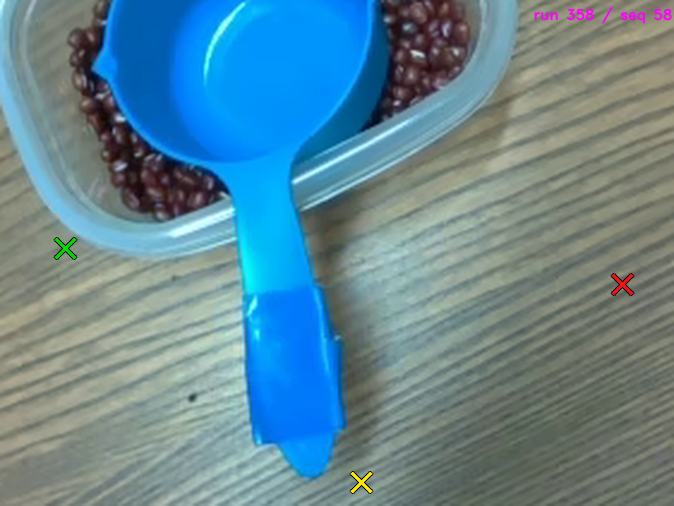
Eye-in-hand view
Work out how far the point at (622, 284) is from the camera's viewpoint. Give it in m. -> I'd say 0.290 m.
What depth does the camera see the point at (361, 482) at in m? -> Maybe 0.292 m.
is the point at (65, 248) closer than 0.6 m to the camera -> Yes
